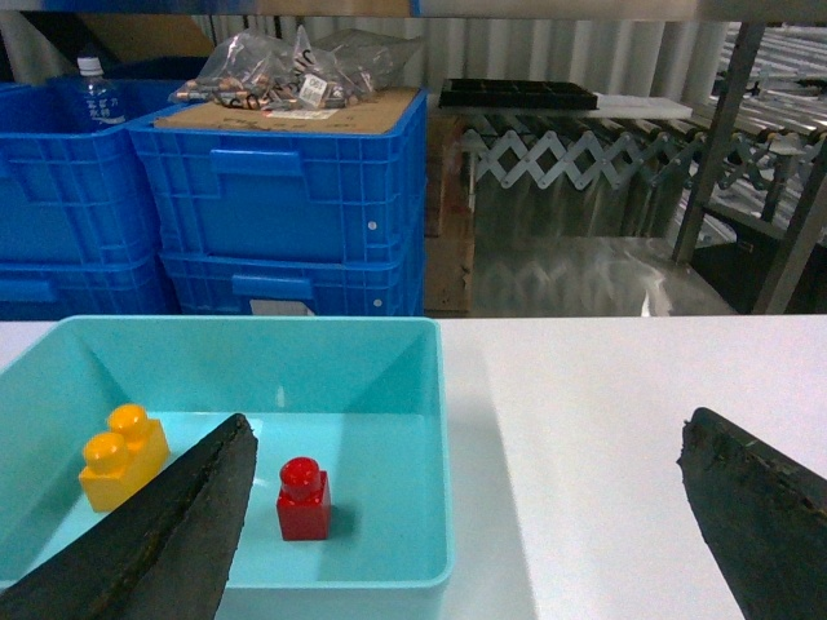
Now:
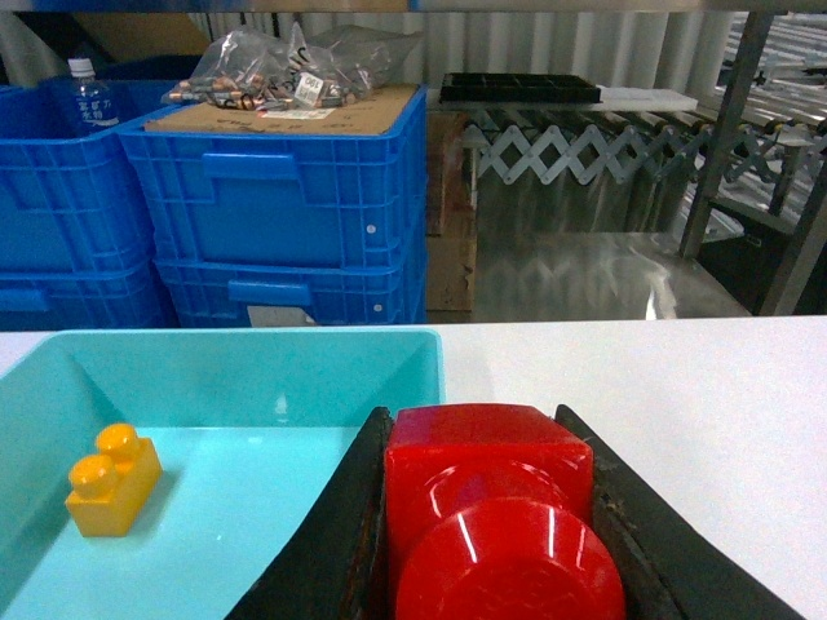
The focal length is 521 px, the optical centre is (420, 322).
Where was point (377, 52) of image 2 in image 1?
[380, 55]
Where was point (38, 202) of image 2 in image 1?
[49, 194]
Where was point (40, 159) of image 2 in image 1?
[53, 153]
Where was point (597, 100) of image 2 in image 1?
[594, 107]
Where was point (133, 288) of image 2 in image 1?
[139, 281]
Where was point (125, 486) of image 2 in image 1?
[136, 464]
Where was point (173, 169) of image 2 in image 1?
[181, 165]
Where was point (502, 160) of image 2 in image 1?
[499, 165]
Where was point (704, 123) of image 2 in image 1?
[698, 131]
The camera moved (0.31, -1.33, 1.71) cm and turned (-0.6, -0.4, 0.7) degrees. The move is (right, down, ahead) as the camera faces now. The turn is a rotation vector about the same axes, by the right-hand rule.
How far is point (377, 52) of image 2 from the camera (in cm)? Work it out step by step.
Same point in image 1: (380, 55)
Lens distortion: small
Without the rotation = (380, 55) rotated by (0.6, 0.4, -0.7) degrees = (380, 49)
Disparity in x = 380 - 377 = 3 px, too small to triangulate
Estimated depth ≈ 83.4 cm
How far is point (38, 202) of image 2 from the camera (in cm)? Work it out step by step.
Same point in image 1: (49, 194)
Lens distortion: small
Without the rotation = (49, 194) rotated by (0.6, 0.4, -0.7) degrees = (52, 193)
Disparity in x = 52 - 38 = 14 px
Pixels from centre = 52 - 420 = -368 px
Depth = (focal length · move right - pixels from centre · move ahead) / disparity = (521 · 0.31 - (-368) · 1.71) / 14 = (161.51 - (-629.28)) / 14 = 790.79 / 14 = 56.5 cm
